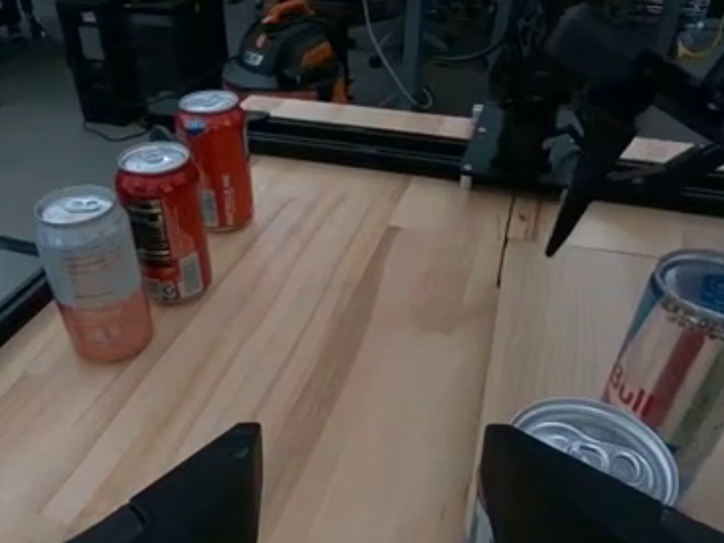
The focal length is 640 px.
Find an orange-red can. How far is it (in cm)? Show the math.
Position in the image: (212, 115)
Edge pixels: (208, 91), (221, 230)
Apparent size = √((221 - 208)² + (230 - 91)²) = 140 px
Actual size ≈ 12.8 cm
Depth = focal length × actual size / apparent size = 640 × 12.8 / 140 = 58.5 cm
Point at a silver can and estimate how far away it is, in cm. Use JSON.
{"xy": [717, 309], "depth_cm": 27.4}
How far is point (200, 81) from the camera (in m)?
2.83
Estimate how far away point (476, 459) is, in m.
0.40
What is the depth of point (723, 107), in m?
0.25
